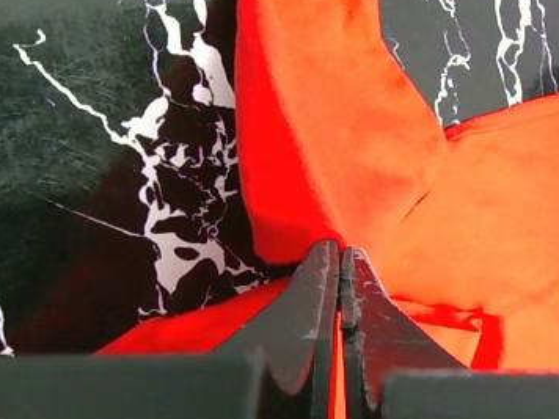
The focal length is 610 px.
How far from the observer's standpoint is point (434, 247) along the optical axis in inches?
12.03

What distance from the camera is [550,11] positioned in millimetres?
366

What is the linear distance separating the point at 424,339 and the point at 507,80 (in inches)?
11.46

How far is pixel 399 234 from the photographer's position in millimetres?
290

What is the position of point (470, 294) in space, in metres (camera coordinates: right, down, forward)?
(0.102, 0.045, 0.320)

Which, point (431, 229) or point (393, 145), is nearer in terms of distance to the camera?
point (393, 145)

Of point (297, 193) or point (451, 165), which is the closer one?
point (297, 193)

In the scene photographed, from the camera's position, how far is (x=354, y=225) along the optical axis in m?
0.22

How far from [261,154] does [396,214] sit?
66 millimetres

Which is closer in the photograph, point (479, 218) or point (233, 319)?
point (233, 319)

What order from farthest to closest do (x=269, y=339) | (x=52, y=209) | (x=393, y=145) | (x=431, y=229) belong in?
(x=431, y=229) > (x=393, y=145) > (x=52, y=209) > (x=269, y=339)

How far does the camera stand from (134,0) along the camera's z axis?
218 mm

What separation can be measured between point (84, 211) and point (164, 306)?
4.5 cm

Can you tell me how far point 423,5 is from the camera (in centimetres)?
30.0

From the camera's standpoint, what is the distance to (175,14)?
227 mm

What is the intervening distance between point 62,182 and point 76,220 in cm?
1.3

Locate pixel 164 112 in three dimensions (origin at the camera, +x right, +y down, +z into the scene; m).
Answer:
(-0.041, -0.035, 0.225)

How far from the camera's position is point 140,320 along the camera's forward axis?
0.22m

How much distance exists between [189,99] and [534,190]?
0.22 meters

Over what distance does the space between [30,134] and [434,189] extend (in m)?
0.18

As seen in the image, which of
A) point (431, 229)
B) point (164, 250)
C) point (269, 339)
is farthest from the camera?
point (431, 229)

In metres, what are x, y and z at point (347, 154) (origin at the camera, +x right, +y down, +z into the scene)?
(0.027, -0.022, 0.242)

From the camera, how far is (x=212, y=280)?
23.7 cm
